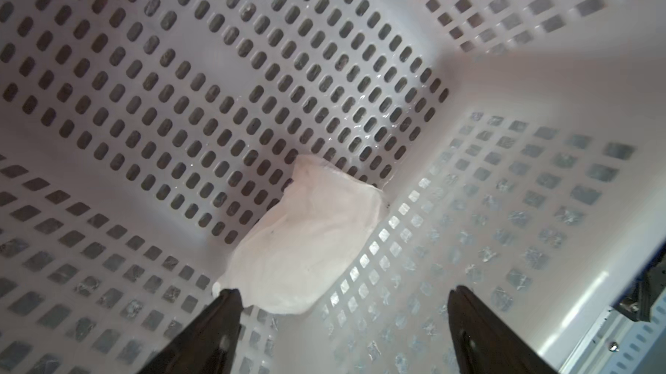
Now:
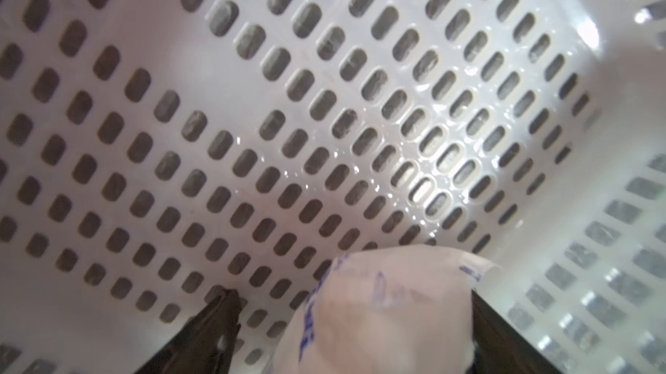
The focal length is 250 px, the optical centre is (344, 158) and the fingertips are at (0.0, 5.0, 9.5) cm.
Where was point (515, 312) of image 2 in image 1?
[405, 206]
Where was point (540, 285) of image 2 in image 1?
[416, 190]
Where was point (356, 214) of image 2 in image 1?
[306, 149]
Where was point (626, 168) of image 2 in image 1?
[460, 121]
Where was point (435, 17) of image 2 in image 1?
[345, 37]
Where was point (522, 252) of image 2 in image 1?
[409, 174]
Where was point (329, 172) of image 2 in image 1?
[289, 122]
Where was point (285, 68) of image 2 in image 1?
[264, 62]
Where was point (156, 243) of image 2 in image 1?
[186, 163]
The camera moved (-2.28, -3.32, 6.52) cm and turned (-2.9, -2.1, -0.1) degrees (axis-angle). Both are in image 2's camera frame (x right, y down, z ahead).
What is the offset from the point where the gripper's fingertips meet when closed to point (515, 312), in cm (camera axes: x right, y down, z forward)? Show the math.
Same point in image 1: (405, 206)
Lens distortion: small
Corrected for the turn = (405, 206) rotated by (2.9, 2.1, 0.1) degrees = (414, 194)
Parallax in y = 194 - 312 = -118 px
Pixels from centre = 194 - 158 = 36 px
Depth = (focal length * move down - pixels from centre * move ahead) / parallax = (250 * (-3.32) - 36 * 6.52) / (-118) = (-830 - 234.72) / (-118) = -1064.72 / (-118) = 9.0 cm
Right of the camera ≈ 6.2 cm
Down from the camera ≈ 5.2 cm
From the fingertips = (right, down, depth) - fingertips = (6.2, 5.2, 9.0) - (0.0, 5.0, 9.5) = (6.2, 0.2, -0.5) cm
Between the fingers? no
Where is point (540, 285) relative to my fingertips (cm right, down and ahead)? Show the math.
Same point in image 1: (416, 190)
Lens distortion: small
Corrected for the turn = (416, 190) rotated by (2.9, 2.1, 0.1) degrees = (426, 178)
Parallax in x = 426 - 540 = -114 px
Pixels from centre = 426 - 344 = 82 px
Depth = (focal length * move right - pixels from centre * move ahead) / parallax = (250 * (-2.28) - 82 * 6.52) / (-114) = (-570 - 534.64) / (-114) = -1104.64 / (-114) = 9.7 cm
Right of the camera ≈ 7.6 cm
Down from the camera ≈ 4.6 cm
From the fingertips = (right, down, depth) - fingertips = (7.6, 4.6, 9.7) - (0.0, 5.0, 9.5) = (7.6, -0.4, 0.2) cm
Between the fingers? no
